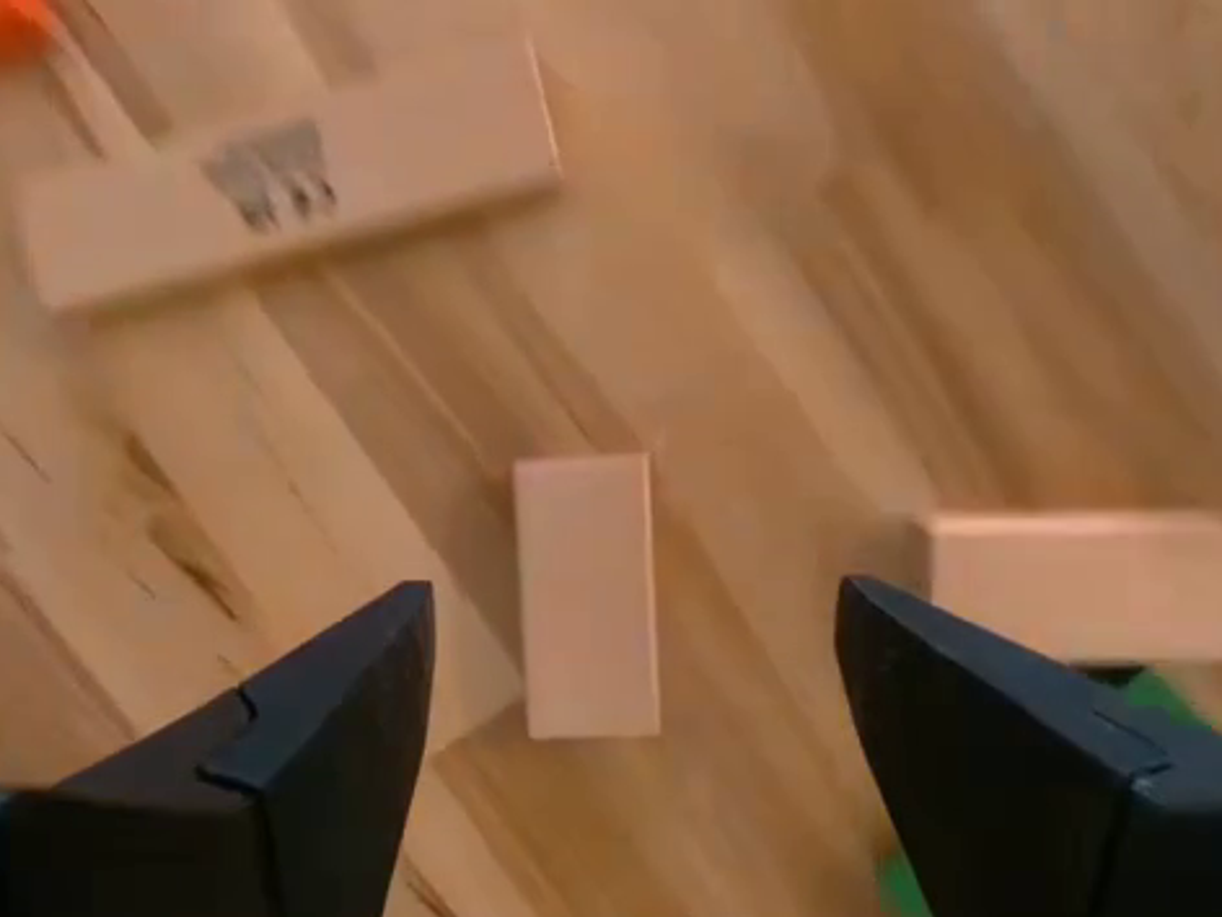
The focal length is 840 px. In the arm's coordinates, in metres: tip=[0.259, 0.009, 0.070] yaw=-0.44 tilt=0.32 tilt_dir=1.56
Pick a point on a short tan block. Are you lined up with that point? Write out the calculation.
Short tan block: at (588, 594)
Spot straight below the gripper: (658, 523)
Error right in the picture ≈ -0.016 m
Error up in the picture ≈ -0.016 m
Picture right, in the arm's axes = (cos(yaw), sin(yaw)) = (cos(-0.44), sin(-0.44)) = (0.905, -0.426)
Picture up, in the arm's axes = (-sin(yaw), cos(yaw)) = (0.426, 0.905)
Move = error right · picture right + error up · picture up = -0.016 · (0.905, -0.426) + (-0.016) · (0.426, 0.905) = (-0.021, -0.008) m
New position = tip + move = (0.259, 0.009) + (-0.021, -0.008) = (0.238, 0.001) m
Distance to move = √((-0.021)² + (-0.008)²) = 0.022 m
Lined up (within 0.02 m)? 0.022 ≥ 0.02, so no
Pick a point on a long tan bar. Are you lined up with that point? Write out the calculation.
Long tan bar: at (286, 177)
Spot straight below the gripper: (658, 523)
Error right in the picture ≈ -0.085 m
Error up in the picture ≈ 0.078 m
Picture right, in the arm's axes = (cos(yaw), sin(yaw)) = (cos(-0.44), sin(-0.44)) = (0.905, -0.426)
Picture up, in the arm's axes = (-sin(yaw), cos(yaw)) = (0.426, 0.905)
Move = error right · picture right + error up · picture up = -0.085 · (0.905, -0.426) + 0.078 · (0.426, 0.905) = (-0.044, 0.107) m
New position = tip + move = (0.259, 0.009) + (-0.044, 0.107) = (0.215, 0.116) m
Distance to move = √((-0.044)² + 0.107²) = 0.116 m
Lined up (within 0.02 m)? 0.116 ≥ 0.02, so no
